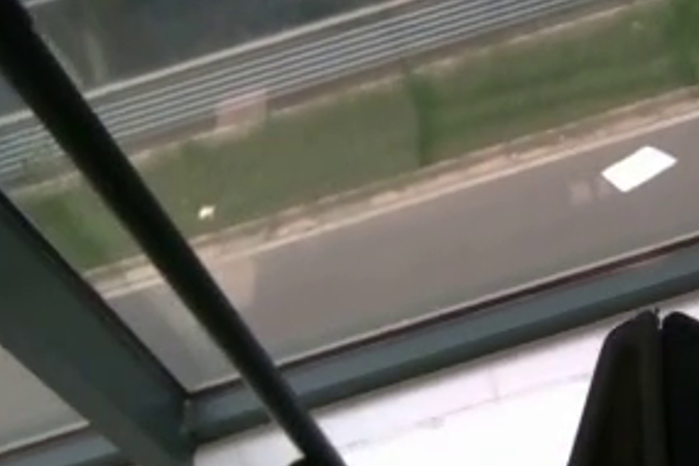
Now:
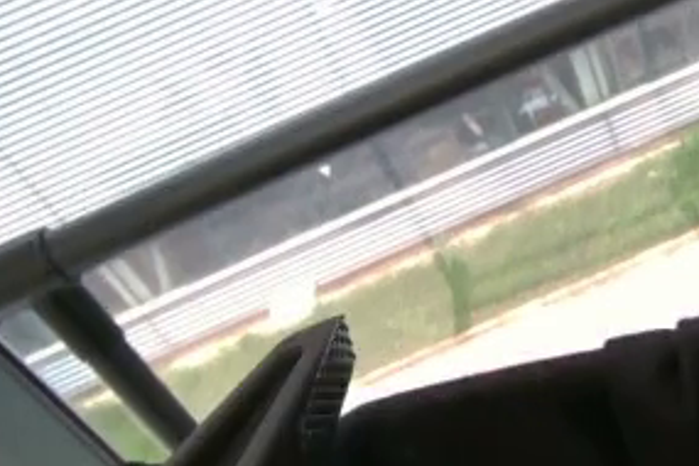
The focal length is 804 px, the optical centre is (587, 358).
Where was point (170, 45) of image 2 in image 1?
out of view
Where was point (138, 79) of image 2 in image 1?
out of view
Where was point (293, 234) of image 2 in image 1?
[245, 36]
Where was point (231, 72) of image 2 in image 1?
out of view
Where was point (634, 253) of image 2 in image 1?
[617, 105]
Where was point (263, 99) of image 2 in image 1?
out of view
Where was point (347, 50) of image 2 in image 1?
out of view
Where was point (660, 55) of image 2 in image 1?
out of view
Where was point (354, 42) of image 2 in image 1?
out of view
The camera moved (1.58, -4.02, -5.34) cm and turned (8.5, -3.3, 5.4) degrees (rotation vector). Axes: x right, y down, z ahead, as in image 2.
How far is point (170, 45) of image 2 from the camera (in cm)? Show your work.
In image 1: out of view, so can't triangulate
Depth ≈ 106.9 cm
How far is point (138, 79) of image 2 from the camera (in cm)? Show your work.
In image 1: out of view, so can't triangulate
Depth ≈ 108.0 cm
